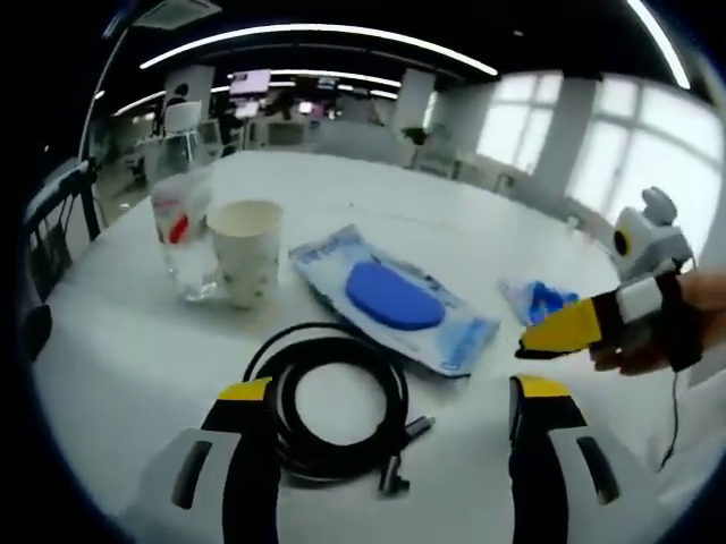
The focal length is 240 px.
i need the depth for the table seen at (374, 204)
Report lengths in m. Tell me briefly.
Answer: 0.484 m from the camera.
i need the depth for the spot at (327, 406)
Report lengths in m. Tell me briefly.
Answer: 0.145 m from the camera.
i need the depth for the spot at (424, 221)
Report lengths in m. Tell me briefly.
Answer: 0.465 m from the camera.
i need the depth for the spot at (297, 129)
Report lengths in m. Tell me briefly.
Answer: 1.826 m from the camera.
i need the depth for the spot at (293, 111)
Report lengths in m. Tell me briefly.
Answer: 1.728 m from the camera.
